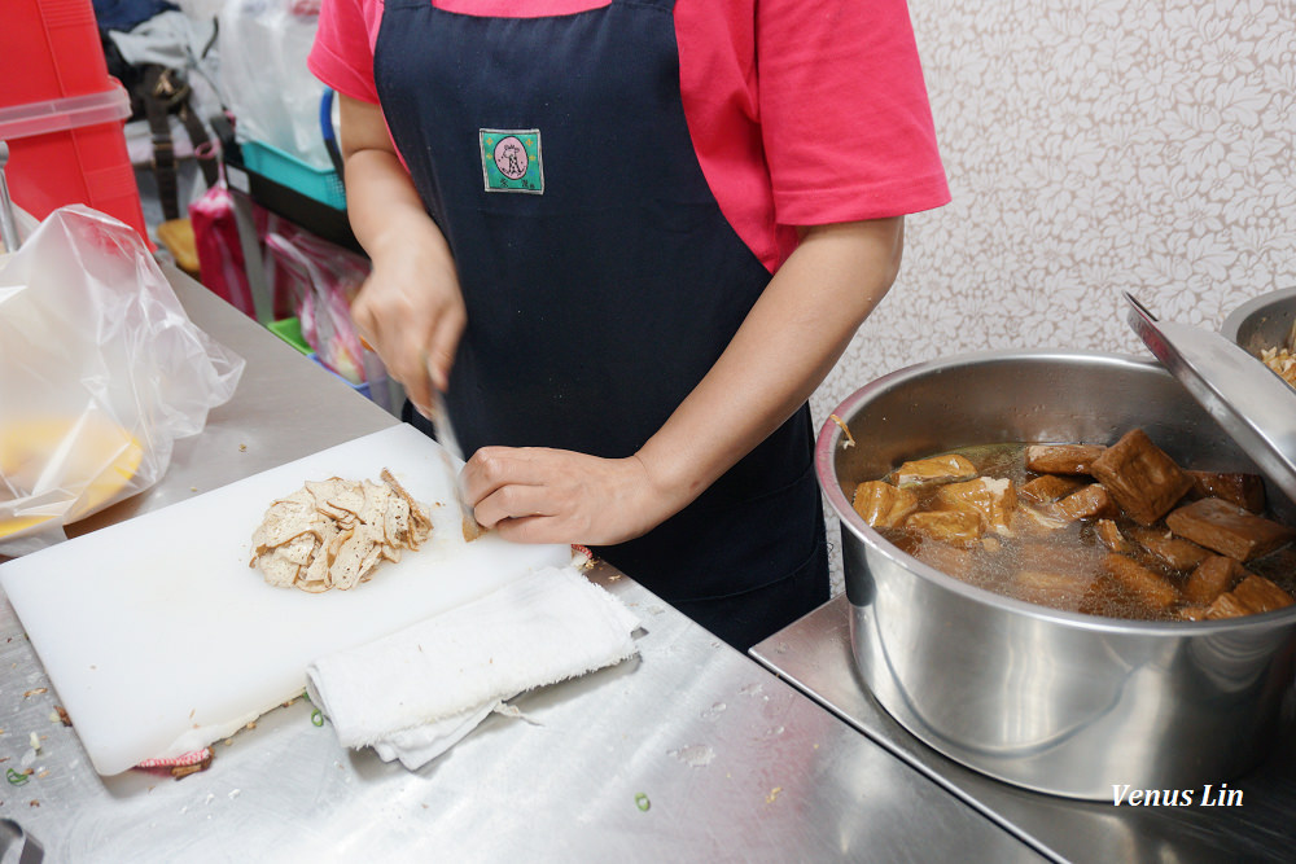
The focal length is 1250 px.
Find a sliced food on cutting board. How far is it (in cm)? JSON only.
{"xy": [337, 533], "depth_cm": 102.7}
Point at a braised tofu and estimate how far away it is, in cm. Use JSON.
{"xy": [1141, 477], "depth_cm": 91.7}
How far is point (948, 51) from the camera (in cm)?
159.5
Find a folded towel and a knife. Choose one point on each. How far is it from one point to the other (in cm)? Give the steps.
Folded towel: pixel (468, 665), depth ≈ 88.7 cm
Knife: pixel (445, 448), depth ≈ 115.3 cm
Difference in the image plane ≈ 16.2 cm
Depth difference = 115.3 - 88.7 = 26.6 cm
Distance = √(difference in the image plane² + depth difference²) = √(16.2² + 26.6²) = 31.1 cm
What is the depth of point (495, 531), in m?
1.03
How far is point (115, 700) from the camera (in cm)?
88.5
